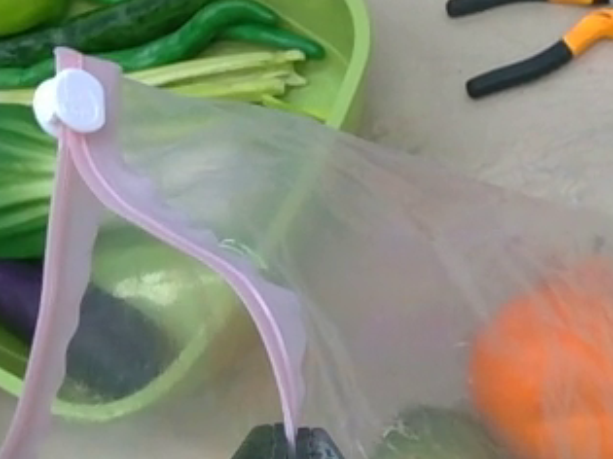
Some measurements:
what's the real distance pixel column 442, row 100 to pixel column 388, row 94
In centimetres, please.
roughly 3.4 cm
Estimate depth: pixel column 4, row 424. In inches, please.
Pixel column 4, row 424 sits about 19.8 in away.
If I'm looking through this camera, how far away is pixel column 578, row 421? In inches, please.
12.8 in or so.
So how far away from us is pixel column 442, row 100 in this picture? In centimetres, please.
It's roughly 49.7 cm from the lens.
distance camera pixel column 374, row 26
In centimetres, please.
Looks like 53.1 cm.
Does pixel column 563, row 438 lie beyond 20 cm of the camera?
Yep
